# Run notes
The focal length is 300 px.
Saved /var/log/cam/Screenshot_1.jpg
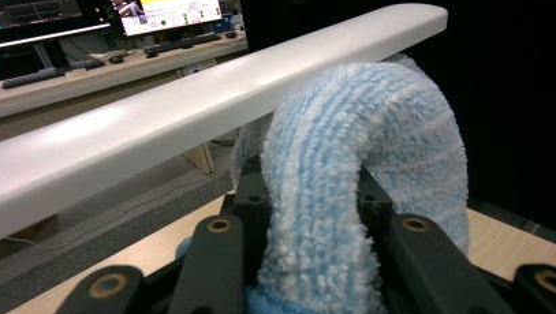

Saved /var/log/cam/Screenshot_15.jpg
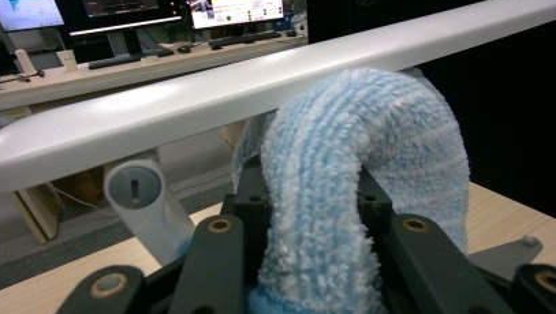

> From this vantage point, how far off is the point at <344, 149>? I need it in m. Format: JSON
{"estimate_m": 0.08}
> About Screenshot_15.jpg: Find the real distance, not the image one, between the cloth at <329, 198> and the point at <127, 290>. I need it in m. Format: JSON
{"estimate_m": 0.05}
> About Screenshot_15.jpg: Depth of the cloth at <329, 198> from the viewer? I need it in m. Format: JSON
{"estimate_m": 0.07}
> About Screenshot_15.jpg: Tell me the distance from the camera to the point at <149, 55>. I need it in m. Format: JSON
{"estimate_m": 1.63}
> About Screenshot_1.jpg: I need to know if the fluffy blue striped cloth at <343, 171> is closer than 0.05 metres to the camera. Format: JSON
{"estimate": false}
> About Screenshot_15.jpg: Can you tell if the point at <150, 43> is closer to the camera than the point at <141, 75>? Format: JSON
{"estimate": false}
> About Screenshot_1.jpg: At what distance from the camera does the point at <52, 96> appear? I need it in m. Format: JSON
{"estimate_m": 1.23}
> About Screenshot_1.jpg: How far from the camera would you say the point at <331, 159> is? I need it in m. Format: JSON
{"estimate_m": 0.08}
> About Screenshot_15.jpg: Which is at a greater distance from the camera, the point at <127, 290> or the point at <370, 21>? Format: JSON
{"estimate": "point at <370, 21>"}
